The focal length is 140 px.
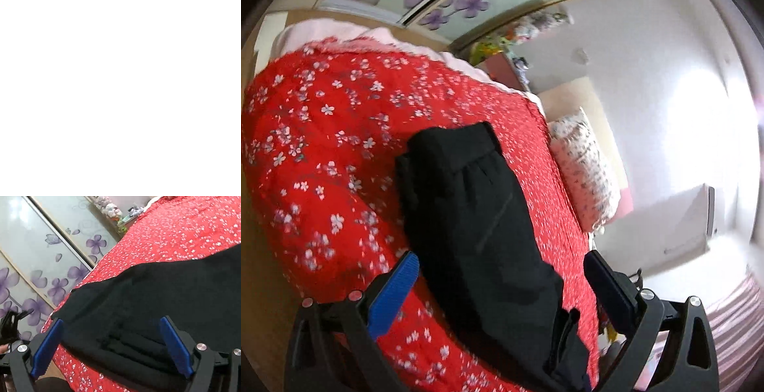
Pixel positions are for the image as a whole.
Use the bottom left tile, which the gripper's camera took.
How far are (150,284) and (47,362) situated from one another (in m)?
0.221

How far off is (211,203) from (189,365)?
1.941 feet

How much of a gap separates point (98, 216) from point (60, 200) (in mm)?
715

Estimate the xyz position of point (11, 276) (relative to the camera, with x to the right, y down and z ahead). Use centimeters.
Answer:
(-126.8, -17.5, 129.8)

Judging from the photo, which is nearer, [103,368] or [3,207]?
[103,368]

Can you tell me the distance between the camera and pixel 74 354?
0.280 m

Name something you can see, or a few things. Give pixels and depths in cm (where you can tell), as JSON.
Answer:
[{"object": "pants", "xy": [192, 296]}, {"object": "bed", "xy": [204, 217], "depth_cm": 34.9}]

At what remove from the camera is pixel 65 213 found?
68.82 inches

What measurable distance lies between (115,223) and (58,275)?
47.20 inches

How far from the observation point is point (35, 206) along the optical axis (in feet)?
4.810

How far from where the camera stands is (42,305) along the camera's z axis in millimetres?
1522

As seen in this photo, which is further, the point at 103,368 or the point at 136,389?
the point at 103,368

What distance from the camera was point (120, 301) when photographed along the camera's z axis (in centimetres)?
28.7

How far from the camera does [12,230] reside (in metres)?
1.283

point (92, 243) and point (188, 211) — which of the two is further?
point (92, 243)

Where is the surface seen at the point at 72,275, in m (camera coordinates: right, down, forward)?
(-0.635, -0.240, 1.802)

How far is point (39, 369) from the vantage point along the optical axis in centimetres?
6.6

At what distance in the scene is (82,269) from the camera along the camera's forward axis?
189.4 centimetres
